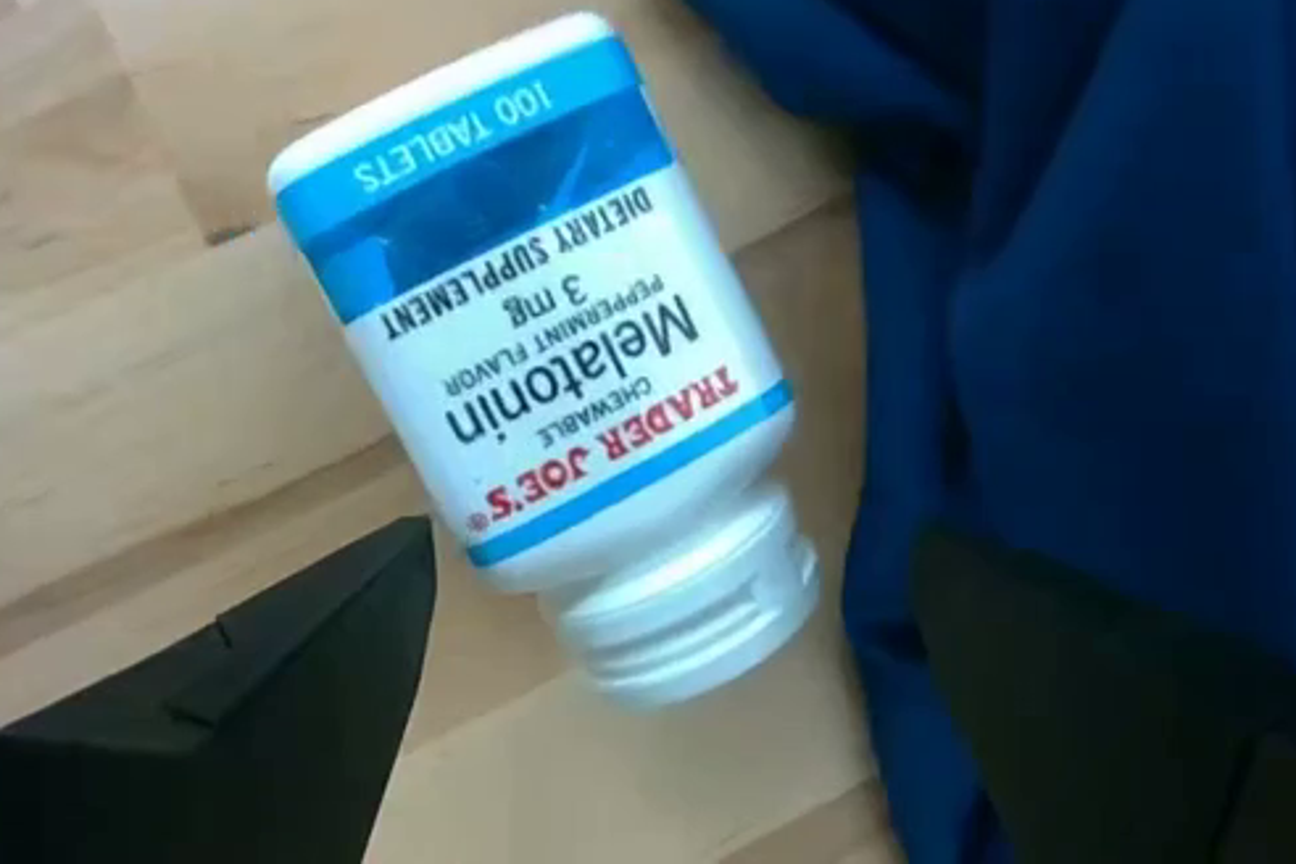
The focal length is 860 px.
(1) With respect to the white melatonin bottle, is the blue cloth at pixel 1147,259 on the right or the left as seen in the photo?
Solution: Right.
(2) Is the width of the white melatonin bottle under 0.02 meters? Return a boolean.
Solution: False
